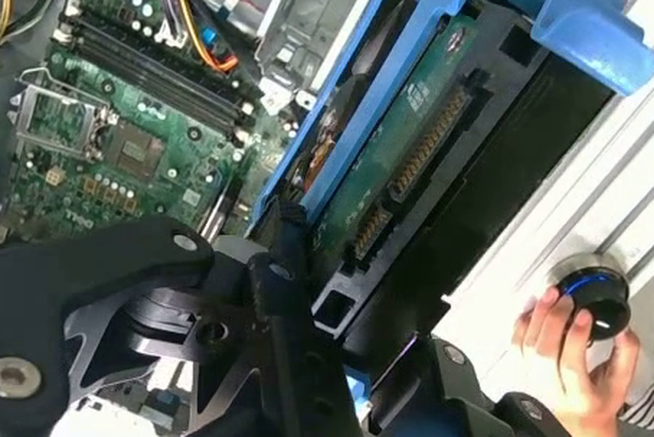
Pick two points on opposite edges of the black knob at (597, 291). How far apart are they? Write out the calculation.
True size ≈ 7.4 cm
Edge pixels: (573, 256), (623, 329)
Apparent size = √((623 − 573)² + (329 − 256)²) = 88 px
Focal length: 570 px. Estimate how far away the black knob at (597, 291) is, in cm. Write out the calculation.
Distance = focal length × true size / apparent size = 570 × 7.4 / 88 = 47.9 cm
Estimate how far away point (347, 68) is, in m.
0.18
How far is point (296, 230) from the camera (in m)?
0.15
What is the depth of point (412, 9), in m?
0.15
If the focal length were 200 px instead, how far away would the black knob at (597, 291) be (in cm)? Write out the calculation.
Distance = focal length × true size / apparent size = 200 × 7.4 / 88 = 16.8 cm
